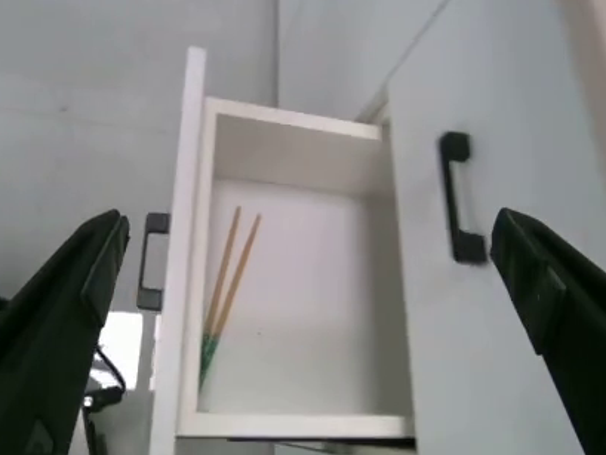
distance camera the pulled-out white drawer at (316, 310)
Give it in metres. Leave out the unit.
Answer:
0.566
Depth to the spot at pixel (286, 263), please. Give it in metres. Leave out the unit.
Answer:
0.577
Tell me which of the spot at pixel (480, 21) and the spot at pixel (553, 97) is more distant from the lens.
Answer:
spot at pixel (480, 21)
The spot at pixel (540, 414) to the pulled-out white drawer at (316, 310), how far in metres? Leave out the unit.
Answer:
0.308
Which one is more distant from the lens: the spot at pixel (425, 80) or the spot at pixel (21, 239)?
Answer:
spot at pixel (21, 239)
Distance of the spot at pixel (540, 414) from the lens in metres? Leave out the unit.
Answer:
0.284
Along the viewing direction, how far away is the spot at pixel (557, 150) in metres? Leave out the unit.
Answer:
0.292
